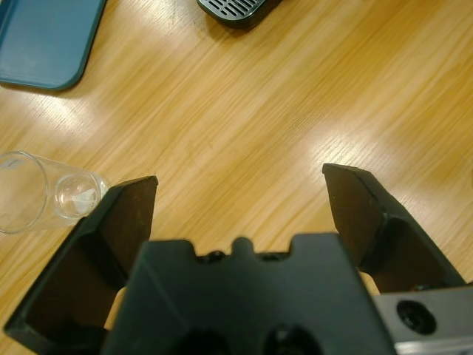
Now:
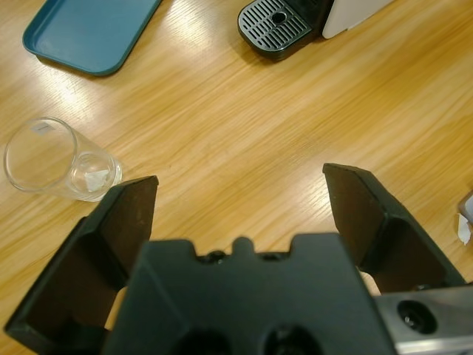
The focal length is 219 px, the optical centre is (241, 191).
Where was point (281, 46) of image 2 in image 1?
[249, 11]
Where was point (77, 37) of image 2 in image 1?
[32, 52]
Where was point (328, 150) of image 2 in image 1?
[322, 123]
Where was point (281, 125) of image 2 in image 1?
[266, 104]
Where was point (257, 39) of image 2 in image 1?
[220, 9]
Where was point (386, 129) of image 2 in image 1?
[384, 85]
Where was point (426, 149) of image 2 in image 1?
[432, 101]
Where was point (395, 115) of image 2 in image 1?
[393, 67]
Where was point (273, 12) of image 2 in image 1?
out of view
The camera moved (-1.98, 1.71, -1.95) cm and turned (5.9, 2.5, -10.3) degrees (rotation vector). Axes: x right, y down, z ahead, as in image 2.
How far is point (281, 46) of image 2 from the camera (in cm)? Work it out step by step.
In image 1: (249, 11)
Lens distortion: small
With the camera's turn undone = (249, 11) rotated by (-5.9, -2.5, 10.3) degrees = (267, 49)
Disparity in x = 267 − 281 = -14 px
Pixels from centre = 267 − 241 = 26 px
Depth = (focal length × move right − pixels from centre × move ahead) ÷ disparity = (219 × (-1.98) − 26 × (-1.95)) ÷ (-14) = (-433.62 − (-50.7)) ÷ (-14) = -382.92 ÷ (-14) = 27.4 cm
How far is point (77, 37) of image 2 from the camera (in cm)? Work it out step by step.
In image 1: (32, 52)
Lens distortion: too large to triangulate
Estimated depth ≈ 31.2 cm
